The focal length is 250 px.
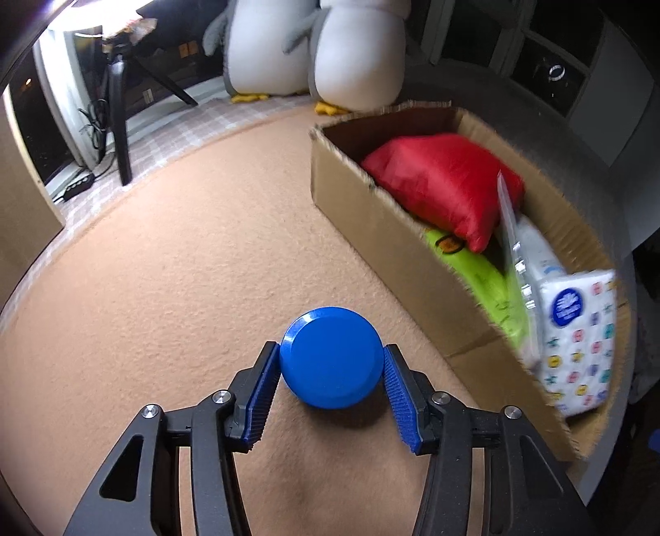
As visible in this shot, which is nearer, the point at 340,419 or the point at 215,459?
the point at 215,459

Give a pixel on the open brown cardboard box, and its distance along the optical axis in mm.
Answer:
[351, 186], 130 mm

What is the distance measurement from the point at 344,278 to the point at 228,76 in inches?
13.72

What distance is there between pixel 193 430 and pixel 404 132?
0.236 meters

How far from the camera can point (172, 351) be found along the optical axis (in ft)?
0.442

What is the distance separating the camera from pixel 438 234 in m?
0.165

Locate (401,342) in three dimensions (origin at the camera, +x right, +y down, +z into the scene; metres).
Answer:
(0.043, 0.037, 0.149)

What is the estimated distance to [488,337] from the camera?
0.094 metres

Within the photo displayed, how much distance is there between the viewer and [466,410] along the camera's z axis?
69 millimetres

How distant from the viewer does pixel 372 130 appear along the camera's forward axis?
16.5 centimetres

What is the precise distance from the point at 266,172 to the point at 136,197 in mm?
143

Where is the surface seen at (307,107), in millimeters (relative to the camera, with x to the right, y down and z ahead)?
(-31, -230, 279)

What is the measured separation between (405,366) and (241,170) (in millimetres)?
213

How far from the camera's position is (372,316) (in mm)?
155

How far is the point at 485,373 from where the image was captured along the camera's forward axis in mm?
109

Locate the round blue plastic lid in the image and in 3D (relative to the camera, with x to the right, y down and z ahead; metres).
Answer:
[330, 358], at (0.000, 0.036, 0.114)

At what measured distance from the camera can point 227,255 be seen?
0.168 m

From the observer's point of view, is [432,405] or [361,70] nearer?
[432,405]
